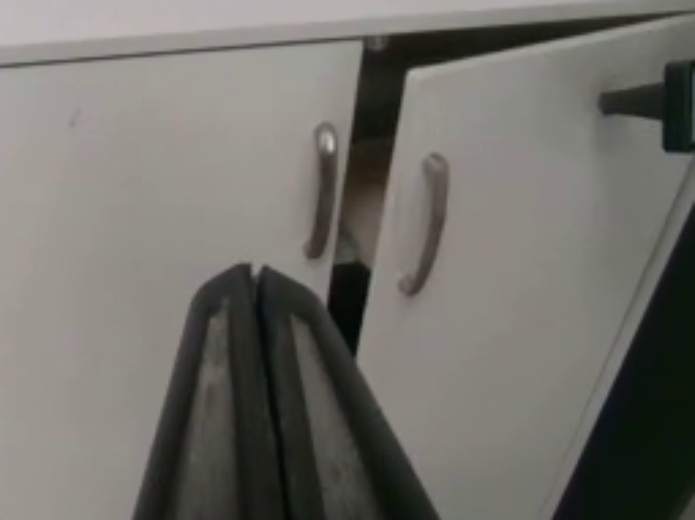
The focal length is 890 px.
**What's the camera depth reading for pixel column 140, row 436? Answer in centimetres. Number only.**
73.8

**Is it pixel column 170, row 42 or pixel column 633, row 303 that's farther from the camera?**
pixel column 633, row 303

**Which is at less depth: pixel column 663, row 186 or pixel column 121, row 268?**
pixel column 121, row 268

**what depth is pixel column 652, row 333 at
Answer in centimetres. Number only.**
111.3

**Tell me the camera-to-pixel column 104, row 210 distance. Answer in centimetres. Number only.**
58.1

